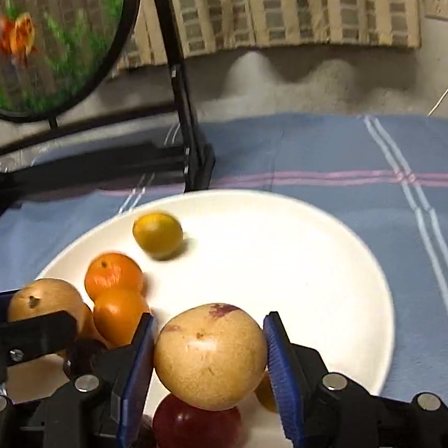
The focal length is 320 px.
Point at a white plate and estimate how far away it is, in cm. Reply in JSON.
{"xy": [262, 253], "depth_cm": 24.7}
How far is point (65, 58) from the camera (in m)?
0.295
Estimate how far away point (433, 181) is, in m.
0.266
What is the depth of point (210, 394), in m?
0.098
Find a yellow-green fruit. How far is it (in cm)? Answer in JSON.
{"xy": [156, 231], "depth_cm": 25.6}
